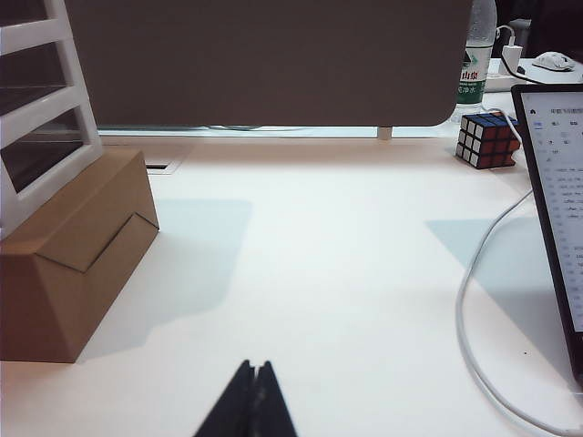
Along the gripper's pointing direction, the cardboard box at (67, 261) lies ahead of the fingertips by 16 cm.
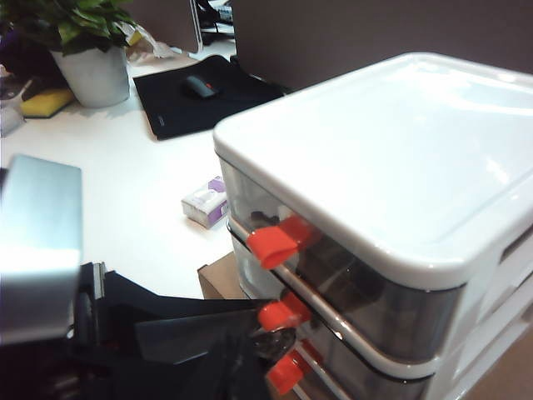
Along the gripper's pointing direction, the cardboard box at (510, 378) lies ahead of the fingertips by 8 cm.
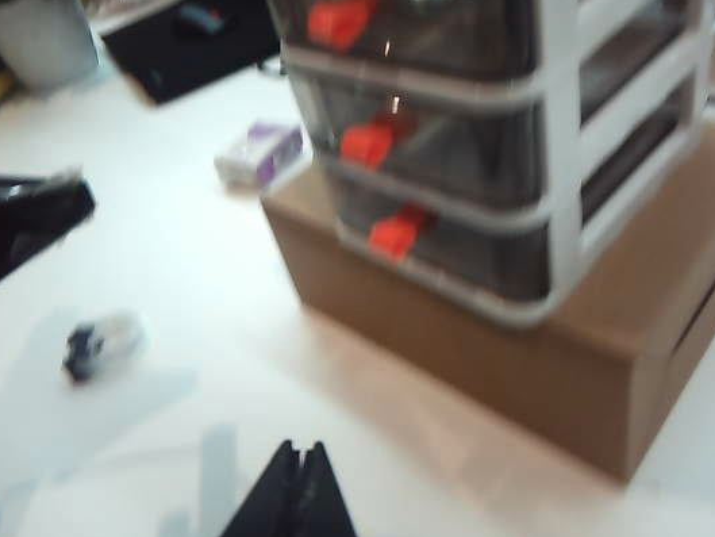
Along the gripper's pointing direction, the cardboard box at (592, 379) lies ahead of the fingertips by 13 cm.
